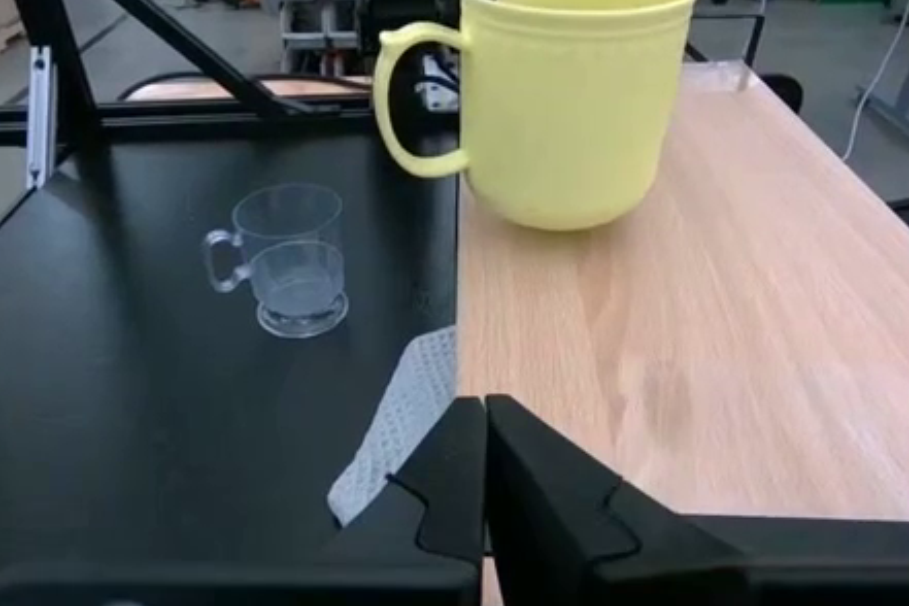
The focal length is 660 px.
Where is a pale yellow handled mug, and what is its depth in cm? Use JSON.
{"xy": [569, 46], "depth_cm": 22.8}
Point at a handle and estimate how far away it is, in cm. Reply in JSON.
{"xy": [433, 167], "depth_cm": 28.9}
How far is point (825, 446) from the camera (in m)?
0.197
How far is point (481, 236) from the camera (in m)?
0.293
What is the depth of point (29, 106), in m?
0.699
